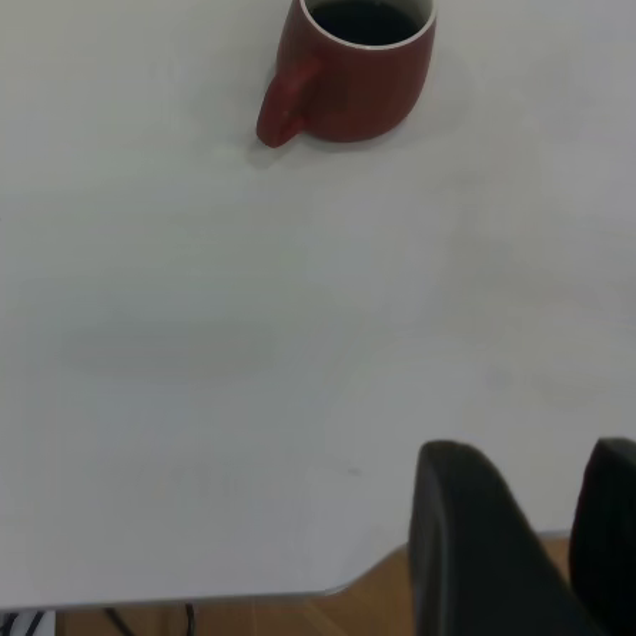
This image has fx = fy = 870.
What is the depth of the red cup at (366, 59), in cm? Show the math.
Actual size ≈ 9.0 cm
Opposite edges: (282, 36), (425, 76)
Size in pixels = √((425 - 282)² + (76 - 36)²) = 148 px
Depth = focal length · actual size / size in pixels = 870 · 9.0 / 148 = 52.9 cm
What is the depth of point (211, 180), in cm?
56.1
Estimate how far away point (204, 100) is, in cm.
58.9
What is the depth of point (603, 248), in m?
0.54
